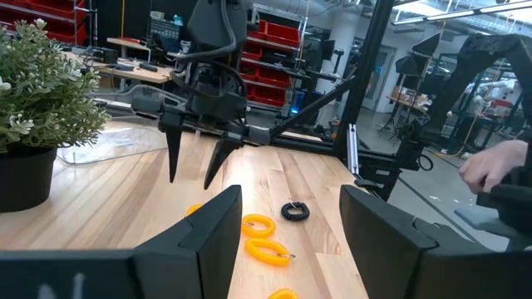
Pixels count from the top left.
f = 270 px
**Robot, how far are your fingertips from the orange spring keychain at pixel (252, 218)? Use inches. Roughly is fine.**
13

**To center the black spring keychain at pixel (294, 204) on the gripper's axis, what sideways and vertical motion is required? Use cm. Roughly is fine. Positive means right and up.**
4, -20

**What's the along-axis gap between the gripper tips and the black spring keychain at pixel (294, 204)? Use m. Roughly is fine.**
0.32

